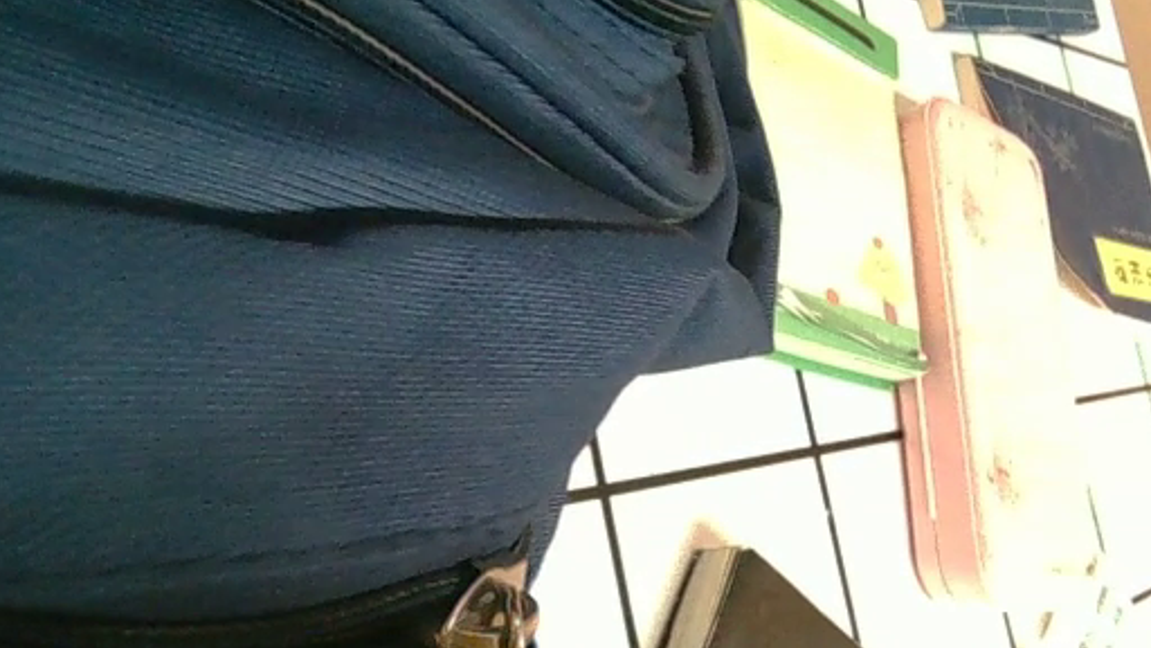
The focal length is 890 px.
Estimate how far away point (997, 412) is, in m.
0.330
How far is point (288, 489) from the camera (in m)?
0.093
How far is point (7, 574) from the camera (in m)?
0.082
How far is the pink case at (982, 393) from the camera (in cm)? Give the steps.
True span ≈ 19.7 cm
Edges: (941, 99), (1012, 600)
Span in the image = sqrt((1012 - 941)^2 + (600 - 99)^2) = 506 px
Depth = focal length * true span / span in the image = 890 * 19.7 / 506 = 34.7 cm
